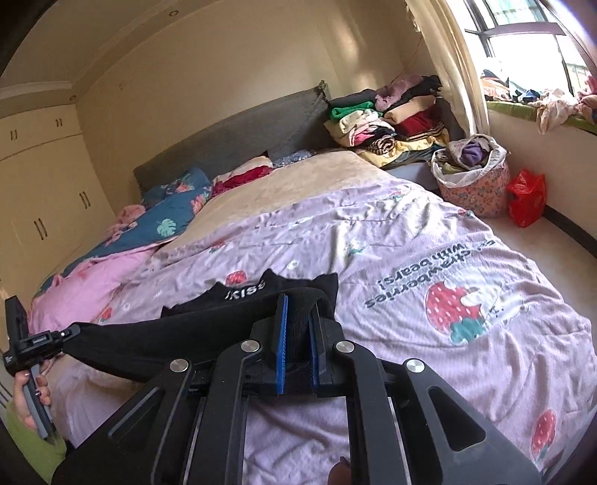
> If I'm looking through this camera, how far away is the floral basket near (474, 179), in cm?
97.3
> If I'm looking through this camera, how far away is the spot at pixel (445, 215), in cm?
44.7
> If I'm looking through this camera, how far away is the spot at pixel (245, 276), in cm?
53.1
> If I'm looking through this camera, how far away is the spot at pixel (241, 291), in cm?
45.6
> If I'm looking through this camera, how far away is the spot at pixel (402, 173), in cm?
142.0
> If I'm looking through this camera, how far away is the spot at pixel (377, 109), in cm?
139.6
